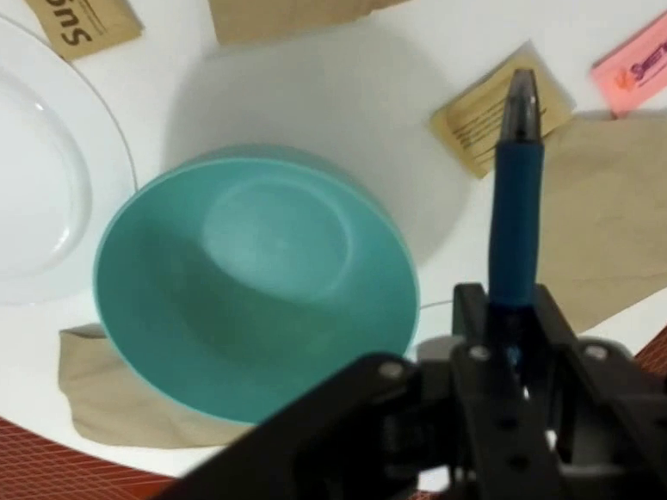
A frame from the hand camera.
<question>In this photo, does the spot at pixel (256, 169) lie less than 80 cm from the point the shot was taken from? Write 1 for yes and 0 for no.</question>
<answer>1</answer>
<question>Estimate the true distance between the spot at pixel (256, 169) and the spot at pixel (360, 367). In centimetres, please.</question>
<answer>24.4 cm</answer>
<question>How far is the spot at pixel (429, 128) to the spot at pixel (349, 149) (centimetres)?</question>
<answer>4.6 cm</answer>
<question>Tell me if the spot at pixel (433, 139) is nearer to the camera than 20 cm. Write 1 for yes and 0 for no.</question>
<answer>0</answer>
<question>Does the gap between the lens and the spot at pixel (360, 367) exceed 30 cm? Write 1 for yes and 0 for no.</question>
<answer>0</answer>
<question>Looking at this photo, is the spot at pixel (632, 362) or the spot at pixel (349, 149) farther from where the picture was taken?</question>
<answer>the spot at pixel (349, 149)</answer>
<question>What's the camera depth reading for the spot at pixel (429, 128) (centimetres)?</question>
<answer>34.8 cm</answer>
